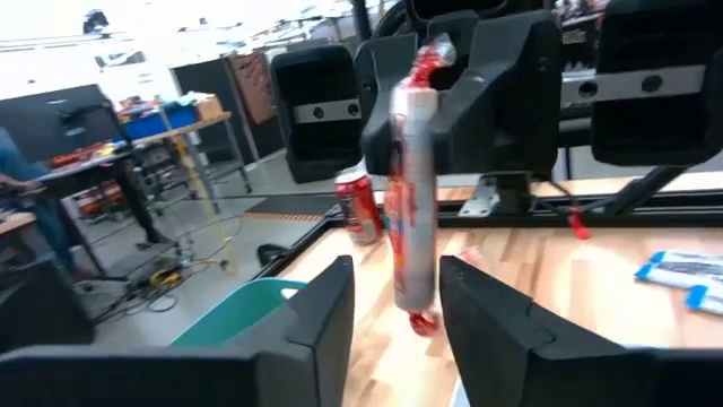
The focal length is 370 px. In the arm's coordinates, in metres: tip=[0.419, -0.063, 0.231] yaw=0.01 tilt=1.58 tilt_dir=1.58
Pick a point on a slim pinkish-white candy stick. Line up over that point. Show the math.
Slim pinkish-white candy stick: pixel (412, 204)
Where the gripper would land: (398, 270)
Gap right in the picture ≈ 0.007 m
Gap up in the picture ≈ -0.006 m, ignoring height (the point only appears above the landing spot because of the viewpoint)
Picture right, in the arm's axes = (cos(yaw), sin(yaw)) = (cos(0.01), sin(0.01)) = (1.000, 0.010)
Picture up, in the arm's axes = (-sin(yaw), cos(yaw)) = (-0.010, 1.000)
Move = gap right * picture right + gap up * picture up = 0.007 * (1.000, 0.010) + (-0.006) * (-0.010, 1.000) = (0.007, -0.006) m
New position = tip + move = (0.419, -0.063) + (0.007, -0.006) = (0.426, -0.069) m
Length of the move = sqrt(0.007^2 + (-0.006)^2) = 0.009 m
Lined up already (within 0.02 m)? 0.009 < 0.02, so yes
